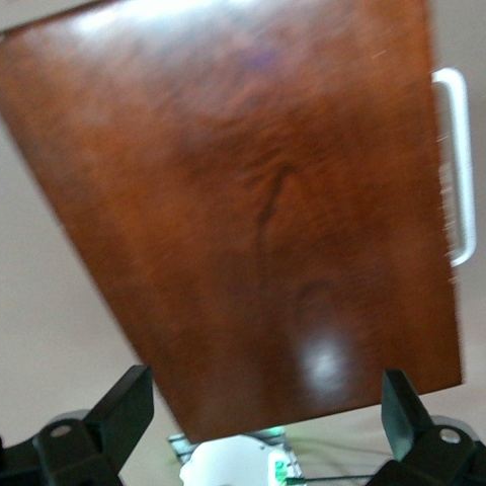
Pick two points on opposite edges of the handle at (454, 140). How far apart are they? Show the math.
Real size ≈ 24.0 cm
Edge pixels: (447, 67), (467, 258)
Size in pixels = √((467 − 447)² + (258 − 67)²) = 192 px
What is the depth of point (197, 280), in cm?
28.6
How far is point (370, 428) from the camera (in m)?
0.66
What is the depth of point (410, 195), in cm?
26.1
